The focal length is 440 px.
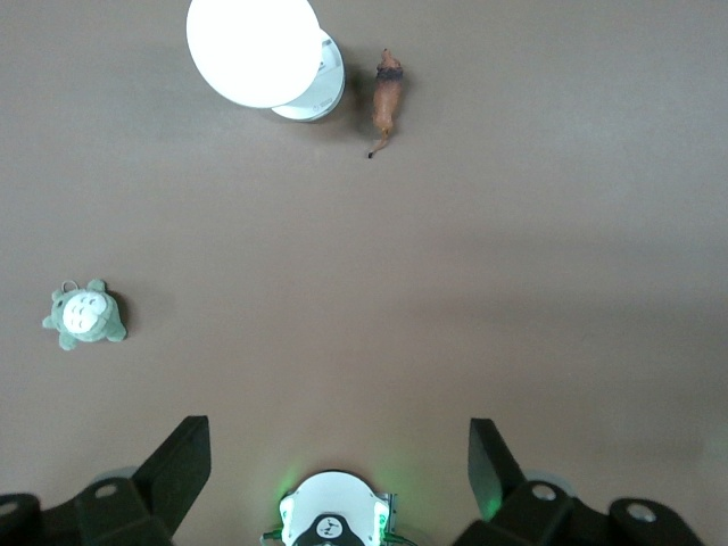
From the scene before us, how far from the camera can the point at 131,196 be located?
0.641 m

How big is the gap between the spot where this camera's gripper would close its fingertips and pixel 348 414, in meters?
0.585

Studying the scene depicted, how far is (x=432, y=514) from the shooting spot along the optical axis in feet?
2.540

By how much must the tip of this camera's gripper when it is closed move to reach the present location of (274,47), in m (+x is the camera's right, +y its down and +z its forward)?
(-0.073, -0.268, 0.227)

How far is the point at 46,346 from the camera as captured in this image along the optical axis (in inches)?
27.58

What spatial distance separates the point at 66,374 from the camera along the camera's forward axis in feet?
2.340

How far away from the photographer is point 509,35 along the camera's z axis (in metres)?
0.584

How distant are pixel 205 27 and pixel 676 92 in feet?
1.989

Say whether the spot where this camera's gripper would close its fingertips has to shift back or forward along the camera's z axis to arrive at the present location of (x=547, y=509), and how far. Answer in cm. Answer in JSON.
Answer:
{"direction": "back", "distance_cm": 6.5}

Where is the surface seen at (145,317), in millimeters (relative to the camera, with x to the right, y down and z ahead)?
(-349, 63, 688)

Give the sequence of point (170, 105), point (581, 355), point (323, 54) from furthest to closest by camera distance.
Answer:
point (581, 355), point (170, 105), point (323, 54)

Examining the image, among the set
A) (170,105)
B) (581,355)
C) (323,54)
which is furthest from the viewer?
(581,355)

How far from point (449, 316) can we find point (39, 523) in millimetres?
616

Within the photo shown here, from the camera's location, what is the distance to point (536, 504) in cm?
10.1

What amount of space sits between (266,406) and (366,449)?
0.183 metres

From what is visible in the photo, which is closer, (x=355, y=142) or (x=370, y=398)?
(x=355, y=142)

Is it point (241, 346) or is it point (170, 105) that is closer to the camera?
point (170, 105)

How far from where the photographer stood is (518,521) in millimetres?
94

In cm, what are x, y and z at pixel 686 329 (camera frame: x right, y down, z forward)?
(49.9, 8.1, 68.4)

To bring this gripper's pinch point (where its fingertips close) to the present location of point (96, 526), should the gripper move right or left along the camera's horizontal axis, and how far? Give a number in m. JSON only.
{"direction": "left", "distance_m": 0.048}

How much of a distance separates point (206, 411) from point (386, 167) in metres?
0.488

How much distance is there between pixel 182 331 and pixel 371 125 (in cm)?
42.7

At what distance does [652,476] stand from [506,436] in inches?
10.56

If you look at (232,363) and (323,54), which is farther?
(232,363)

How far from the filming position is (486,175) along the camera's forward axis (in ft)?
2.064

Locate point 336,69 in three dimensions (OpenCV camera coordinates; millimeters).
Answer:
(-41, -269, 567)

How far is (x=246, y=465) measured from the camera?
0.752 meters
